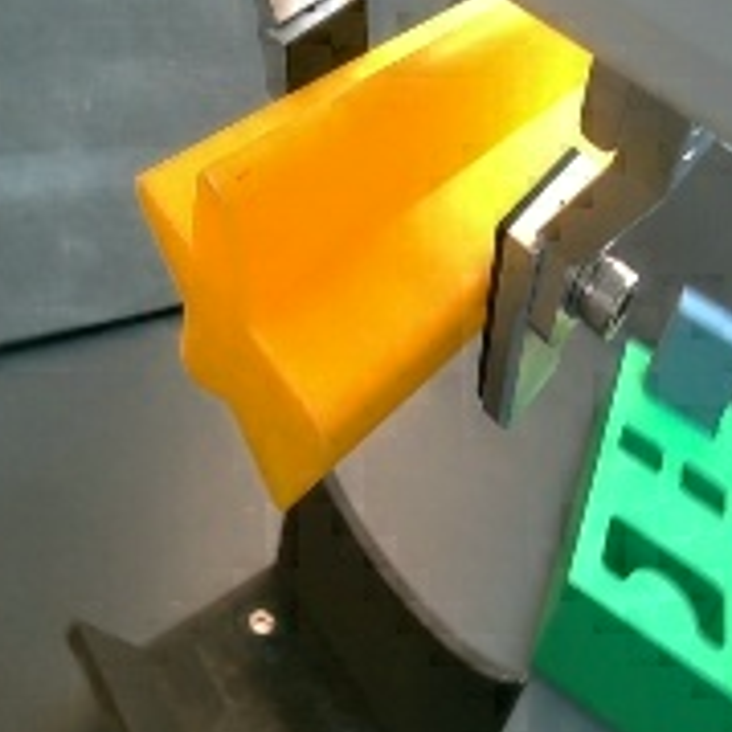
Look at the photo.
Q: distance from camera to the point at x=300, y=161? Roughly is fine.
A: 11 centimeters
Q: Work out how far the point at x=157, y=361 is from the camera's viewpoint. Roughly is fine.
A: 39 centimeters
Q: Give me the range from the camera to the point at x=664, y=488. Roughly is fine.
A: 36 centimeters
